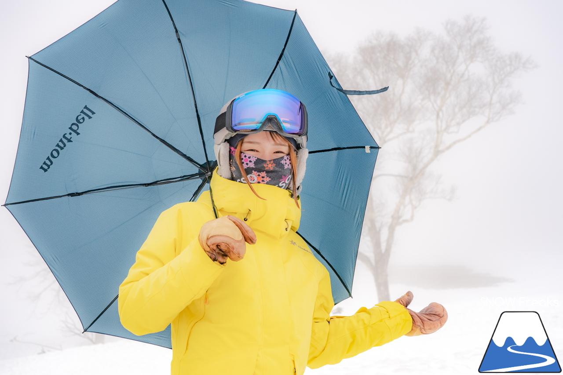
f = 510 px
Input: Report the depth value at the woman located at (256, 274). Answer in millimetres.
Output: 1179 millimetres
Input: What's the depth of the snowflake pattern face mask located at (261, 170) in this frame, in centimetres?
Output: 129.1 centimetres
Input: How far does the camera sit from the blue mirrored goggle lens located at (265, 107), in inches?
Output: 50.1 inches
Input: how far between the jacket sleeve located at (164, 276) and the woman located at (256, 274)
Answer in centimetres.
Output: 23.6 centimetres
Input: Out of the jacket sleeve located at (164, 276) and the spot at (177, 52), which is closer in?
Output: the jacket sleeve located at (164, 276)
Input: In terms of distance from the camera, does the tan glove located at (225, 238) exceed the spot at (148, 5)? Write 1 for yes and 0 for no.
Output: 0
